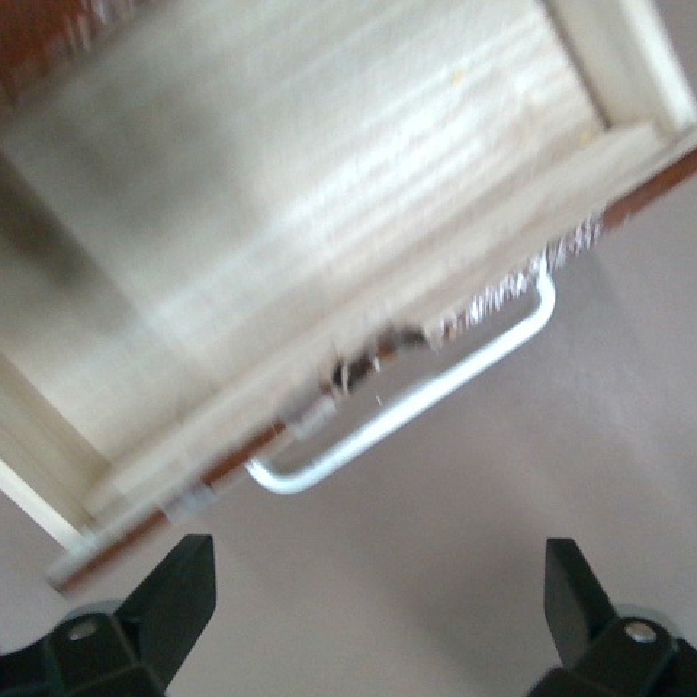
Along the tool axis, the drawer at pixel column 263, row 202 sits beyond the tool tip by 11 cm.
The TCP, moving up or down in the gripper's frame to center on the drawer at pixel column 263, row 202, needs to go 12 cm up.
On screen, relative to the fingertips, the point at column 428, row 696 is lower.
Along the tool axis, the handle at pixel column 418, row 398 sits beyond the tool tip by 10 cm.
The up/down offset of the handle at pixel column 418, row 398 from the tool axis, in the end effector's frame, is 3 cm up.
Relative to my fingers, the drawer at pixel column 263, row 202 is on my left.
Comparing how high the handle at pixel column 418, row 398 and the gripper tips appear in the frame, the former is higher.
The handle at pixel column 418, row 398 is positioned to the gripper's right.
